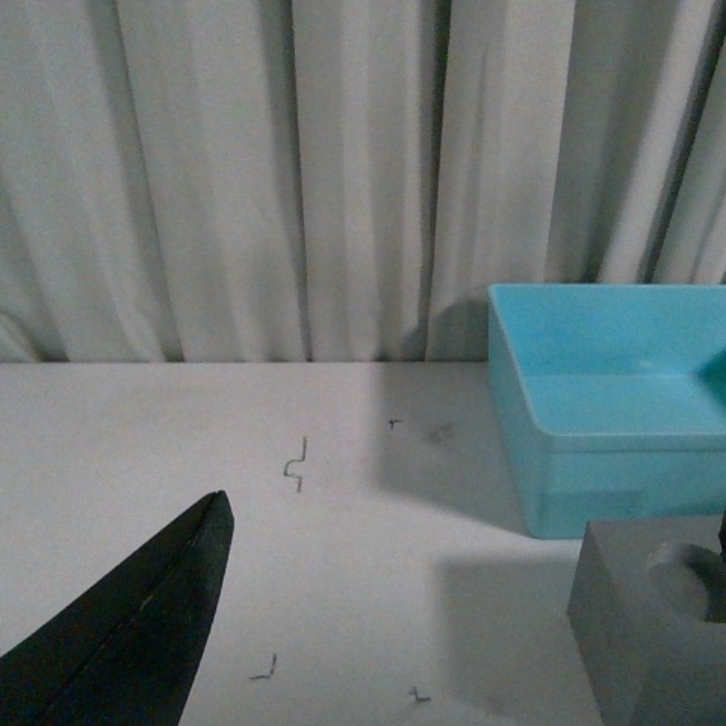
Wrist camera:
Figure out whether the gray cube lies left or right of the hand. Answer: right
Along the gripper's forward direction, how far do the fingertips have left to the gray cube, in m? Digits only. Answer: 0.093
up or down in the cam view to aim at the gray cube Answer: down
